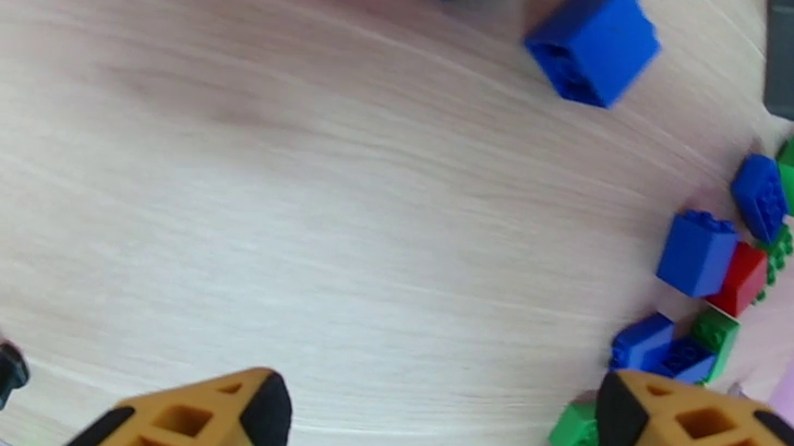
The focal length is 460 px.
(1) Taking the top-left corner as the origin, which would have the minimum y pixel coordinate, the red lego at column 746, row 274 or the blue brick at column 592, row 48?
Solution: the blue brick
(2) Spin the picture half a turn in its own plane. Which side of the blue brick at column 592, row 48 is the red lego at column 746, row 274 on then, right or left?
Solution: left
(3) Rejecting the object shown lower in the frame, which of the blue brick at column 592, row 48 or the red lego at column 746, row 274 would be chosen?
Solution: the blue brick
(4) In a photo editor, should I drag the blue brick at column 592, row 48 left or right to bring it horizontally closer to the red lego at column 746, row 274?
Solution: right
